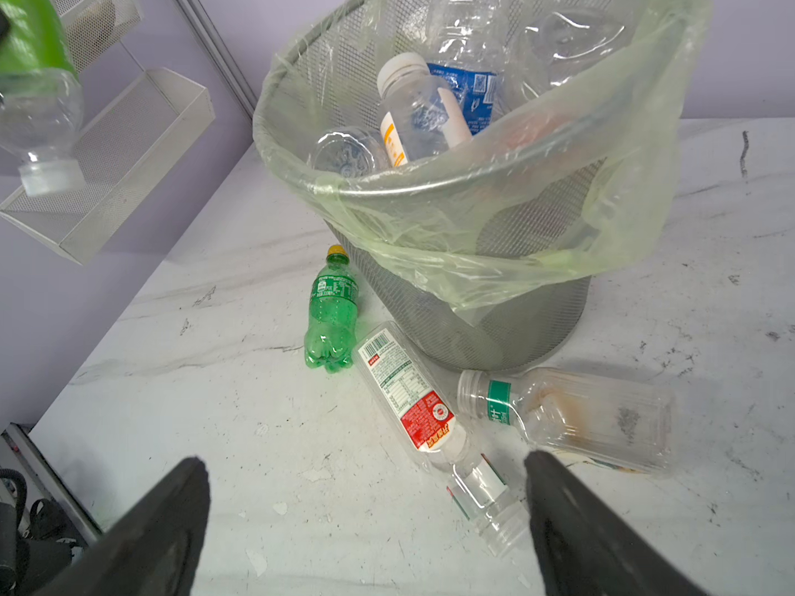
Operator: If the image were displayed upside down on a monitor, which of the red-and-white label @ (425,416) or the white cap @ (406,62) would a viewer see further down the screen?
Robot: The white cap.
Operator: If a waterline drawn on the image rose steadily from its bottom edge, which of the red-and-white label @ (425,416) or the green bottle @ (332,302) would it reach last?
Robot: The green bottle.
Operator: In a depth map from this camera where larger values mean farther, would the green bottle @ (332,302) have a smaller value than the white cap @ (406,62)?
Robot: No.
